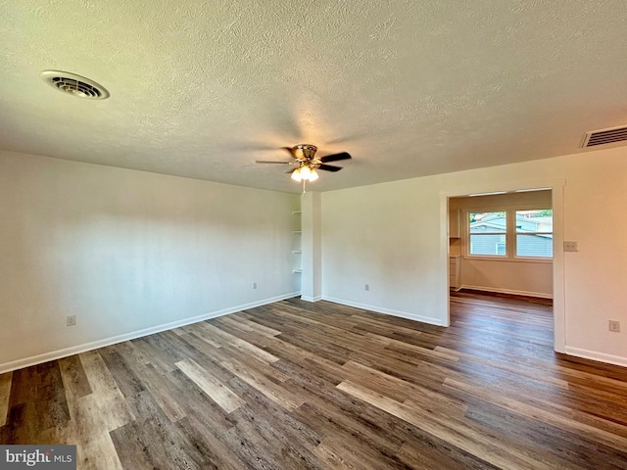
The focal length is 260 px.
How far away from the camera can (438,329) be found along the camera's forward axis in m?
3.90

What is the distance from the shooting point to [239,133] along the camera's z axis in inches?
91.2

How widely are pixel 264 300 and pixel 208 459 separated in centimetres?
369

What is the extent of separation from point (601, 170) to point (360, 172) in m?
2.68

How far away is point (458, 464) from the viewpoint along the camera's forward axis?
163cm

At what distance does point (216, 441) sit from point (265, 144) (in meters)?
2.50

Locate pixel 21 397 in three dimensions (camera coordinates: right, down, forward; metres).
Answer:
(-2.65, 1.47, 2.35)

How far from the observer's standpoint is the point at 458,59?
135 centimetres

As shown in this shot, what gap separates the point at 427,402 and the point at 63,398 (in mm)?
3239

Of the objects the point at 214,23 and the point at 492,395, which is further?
the point at 492,395

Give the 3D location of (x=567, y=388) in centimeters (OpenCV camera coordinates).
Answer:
(235, 142, 239)

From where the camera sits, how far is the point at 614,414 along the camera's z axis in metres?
2.04

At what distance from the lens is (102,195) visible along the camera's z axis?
3441mm

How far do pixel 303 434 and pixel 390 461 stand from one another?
62 centimetres

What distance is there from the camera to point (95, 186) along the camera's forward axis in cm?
338

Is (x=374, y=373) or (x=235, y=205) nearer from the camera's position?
(x=374, y=373)

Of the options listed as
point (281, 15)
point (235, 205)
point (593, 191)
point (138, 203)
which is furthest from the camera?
point (235, 205)

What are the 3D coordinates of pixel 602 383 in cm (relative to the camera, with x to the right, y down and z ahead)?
(276, 142, 247)

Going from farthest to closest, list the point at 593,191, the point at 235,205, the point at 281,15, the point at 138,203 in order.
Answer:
the point at 235,205 > the point at 138,203 > the point at 593,191 > the point at 281,15

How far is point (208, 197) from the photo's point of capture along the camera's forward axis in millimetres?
4469

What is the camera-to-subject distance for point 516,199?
600cm

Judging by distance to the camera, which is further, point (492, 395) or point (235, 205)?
point (235, 205)

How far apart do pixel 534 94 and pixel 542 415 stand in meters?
2.40
